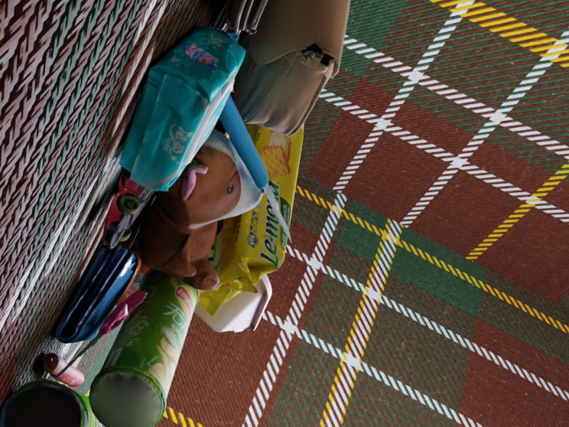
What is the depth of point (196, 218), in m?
0.647
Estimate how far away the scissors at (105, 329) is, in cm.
67.3
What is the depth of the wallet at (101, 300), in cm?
70.3
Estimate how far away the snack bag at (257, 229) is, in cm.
85.0
